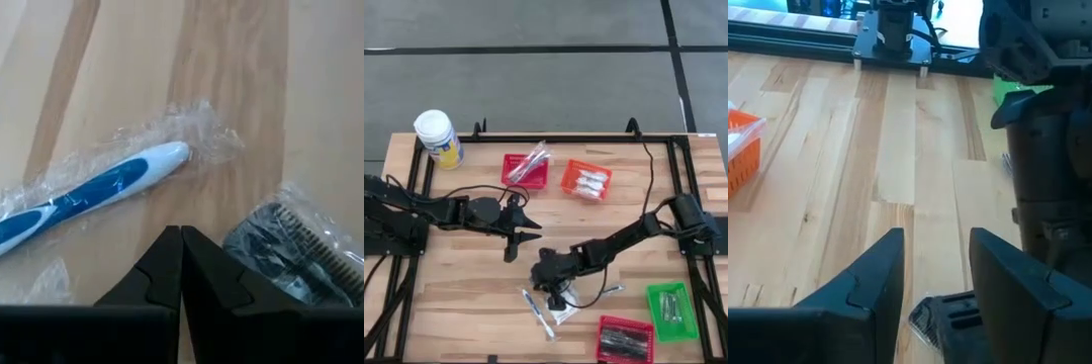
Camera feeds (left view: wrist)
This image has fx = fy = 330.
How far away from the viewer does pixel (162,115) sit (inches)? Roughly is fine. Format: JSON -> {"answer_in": 5}
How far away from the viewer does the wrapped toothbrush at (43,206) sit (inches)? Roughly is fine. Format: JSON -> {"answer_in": 4}
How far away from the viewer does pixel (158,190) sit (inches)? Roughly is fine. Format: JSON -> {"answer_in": 5}
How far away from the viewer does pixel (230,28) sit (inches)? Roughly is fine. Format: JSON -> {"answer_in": 5}
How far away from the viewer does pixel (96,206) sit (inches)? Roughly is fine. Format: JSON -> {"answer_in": 4}
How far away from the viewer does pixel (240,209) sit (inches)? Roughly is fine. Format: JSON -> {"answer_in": 4}
